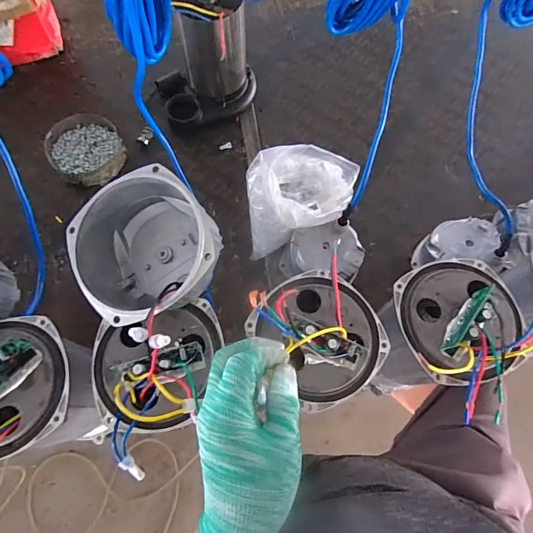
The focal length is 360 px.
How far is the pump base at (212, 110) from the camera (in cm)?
76.6
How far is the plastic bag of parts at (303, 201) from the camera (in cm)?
60.7
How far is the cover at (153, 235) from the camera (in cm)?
37.1
